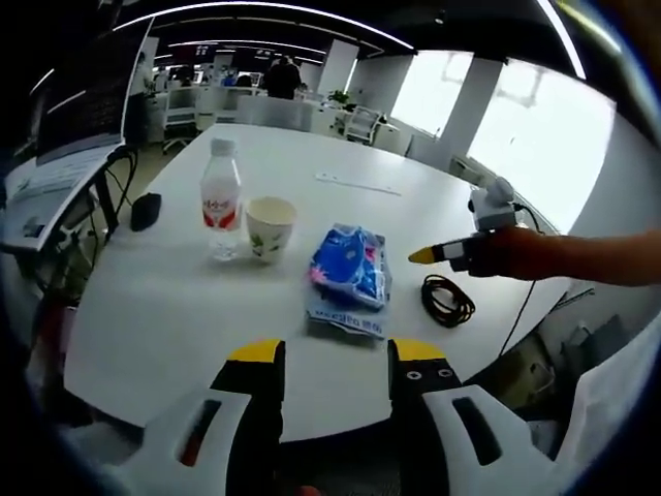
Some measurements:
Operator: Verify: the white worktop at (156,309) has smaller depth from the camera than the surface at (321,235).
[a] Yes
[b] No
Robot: a
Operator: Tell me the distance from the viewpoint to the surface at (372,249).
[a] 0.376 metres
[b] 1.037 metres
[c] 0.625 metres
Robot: a
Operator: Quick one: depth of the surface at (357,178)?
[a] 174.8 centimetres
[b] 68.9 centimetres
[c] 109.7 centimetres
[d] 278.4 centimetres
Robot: b
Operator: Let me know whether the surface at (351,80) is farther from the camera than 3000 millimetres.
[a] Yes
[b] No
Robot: a
